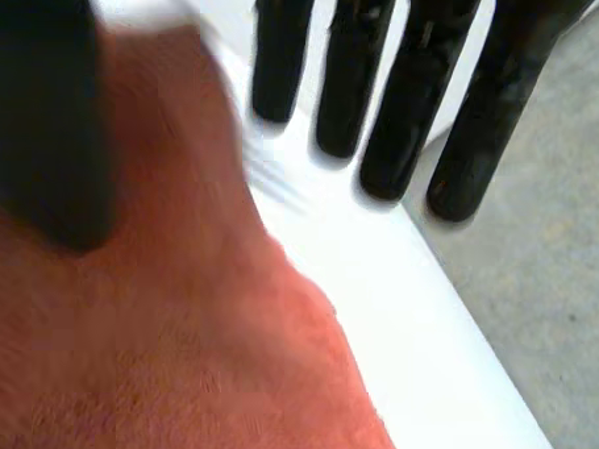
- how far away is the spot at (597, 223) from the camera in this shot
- 65.1 cm
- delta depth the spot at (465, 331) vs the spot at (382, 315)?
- 17.9 cm
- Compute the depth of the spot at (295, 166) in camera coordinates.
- 54.0 cm
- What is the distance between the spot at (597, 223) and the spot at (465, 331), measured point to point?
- 21.5 cm
